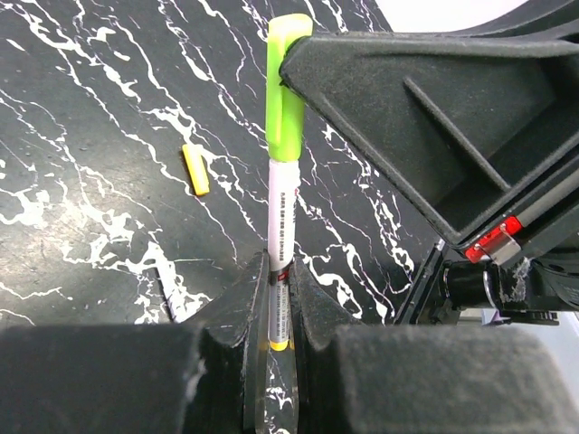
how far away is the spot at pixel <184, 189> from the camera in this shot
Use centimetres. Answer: Around 29.0 cm.
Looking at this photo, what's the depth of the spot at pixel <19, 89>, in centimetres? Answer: Around 23.6 cm.
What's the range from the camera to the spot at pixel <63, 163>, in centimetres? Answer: Around 24.3 cm.
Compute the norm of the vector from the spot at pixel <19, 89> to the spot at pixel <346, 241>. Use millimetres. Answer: Around 311 mm.
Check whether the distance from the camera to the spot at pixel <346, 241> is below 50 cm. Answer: Yes.
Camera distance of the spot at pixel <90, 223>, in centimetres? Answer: Around 24.5 cm.
